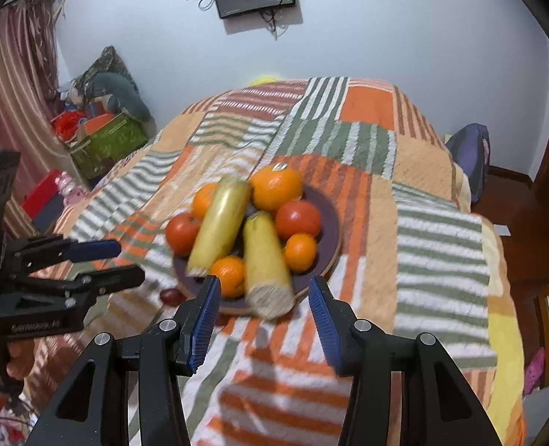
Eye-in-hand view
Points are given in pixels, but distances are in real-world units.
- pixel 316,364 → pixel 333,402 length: 1.4 in
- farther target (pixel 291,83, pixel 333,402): pixel 291,83
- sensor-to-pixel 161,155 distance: 17.8 in
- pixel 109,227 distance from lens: 12.1 in
